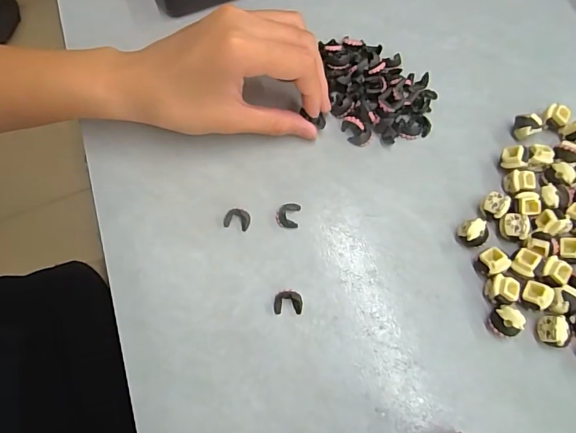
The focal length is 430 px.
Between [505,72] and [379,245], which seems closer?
[379,245]

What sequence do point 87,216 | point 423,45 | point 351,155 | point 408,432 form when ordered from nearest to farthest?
1. point 408,432
2. point 351,155
3. point 423,45
4. point 87,216

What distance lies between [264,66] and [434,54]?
14.8 centimetres

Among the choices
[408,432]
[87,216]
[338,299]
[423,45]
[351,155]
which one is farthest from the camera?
[87,216]

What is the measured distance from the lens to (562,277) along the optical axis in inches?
9.23

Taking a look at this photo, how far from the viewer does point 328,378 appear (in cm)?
23.2

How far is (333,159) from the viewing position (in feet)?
0.936

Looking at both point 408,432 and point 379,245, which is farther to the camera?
point 379,245

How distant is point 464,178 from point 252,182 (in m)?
0.136

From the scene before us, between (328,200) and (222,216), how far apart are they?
2.68 inches

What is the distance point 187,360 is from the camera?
0.240 metres

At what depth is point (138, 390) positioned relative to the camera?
0.771 feet

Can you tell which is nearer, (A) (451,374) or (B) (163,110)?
(A) (451,374)

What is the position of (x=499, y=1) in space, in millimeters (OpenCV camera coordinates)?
(165, -167, 335)

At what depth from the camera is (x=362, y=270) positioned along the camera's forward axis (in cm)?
25.4

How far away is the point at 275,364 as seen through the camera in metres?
0.236

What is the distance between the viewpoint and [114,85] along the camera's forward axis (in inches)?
9.94

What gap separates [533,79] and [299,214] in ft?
0.649

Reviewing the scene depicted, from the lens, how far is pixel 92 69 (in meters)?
0.260

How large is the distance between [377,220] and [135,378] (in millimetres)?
167

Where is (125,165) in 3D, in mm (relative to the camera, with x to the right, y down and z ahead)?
(-110, -35, 290)

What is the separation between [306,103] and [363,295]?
122mm

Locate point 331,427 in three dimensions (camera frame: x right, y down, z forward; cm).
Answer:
(2.3, 11.0, 22.3)
